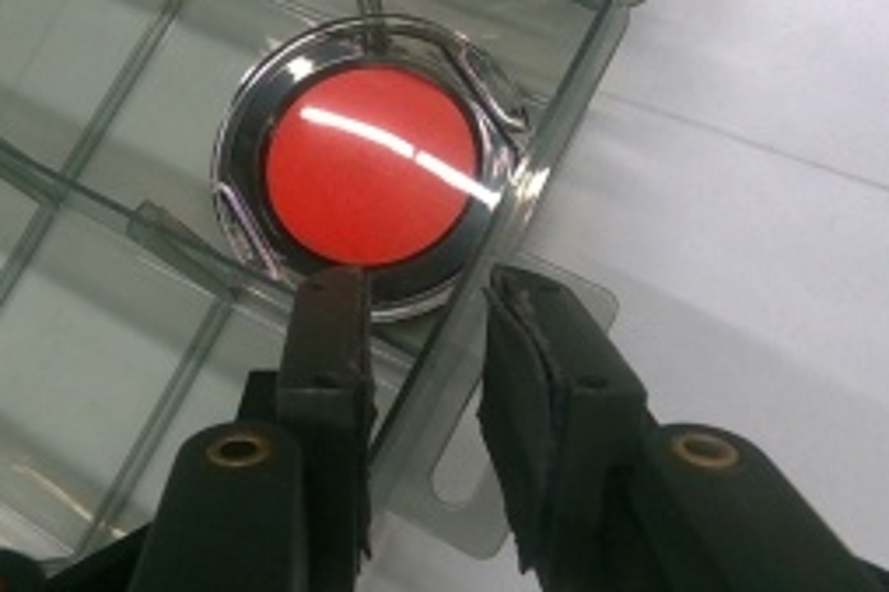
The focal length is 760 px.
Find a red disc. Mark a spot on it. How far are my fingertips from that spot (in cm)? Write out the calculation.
Where the fingertips would meet: at (425, 373), depth ≈ 11.2 cm
Red disc: at (369, 159), depth ≈ 14.2 cm
Forward = object depth − fingertip depth = 14.2 − 11.2 = 3.0 cm
Right of the fingertips ≈ -0.8 cm
Down from the fingertips ≈ -3.8 cm
Total distance = √(forward² + right² + down²) = √(3.0² + (-0.8)² + (-3.8)²) = 4.9 cm
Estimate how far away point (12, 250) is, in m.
0.165
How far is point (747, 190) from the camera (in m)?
0.140
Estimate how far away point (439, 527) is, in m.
0.135
